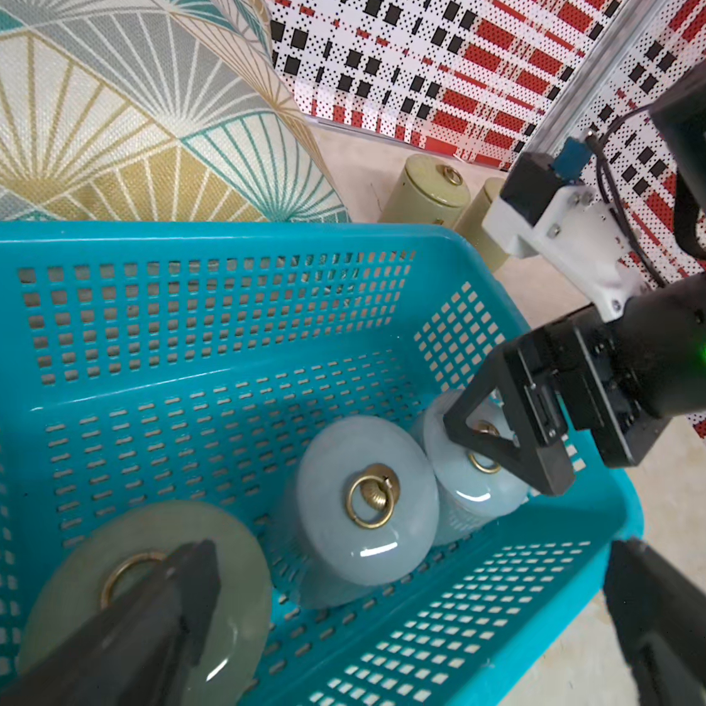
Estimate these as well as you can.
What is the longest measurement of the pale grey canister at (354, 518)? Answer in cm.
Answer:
~10.9 cm
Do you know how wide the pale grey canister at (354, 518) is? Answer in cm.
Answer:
~7.7 cm
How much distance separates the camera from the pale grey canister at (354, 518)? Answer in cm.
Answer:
~20.0 cm
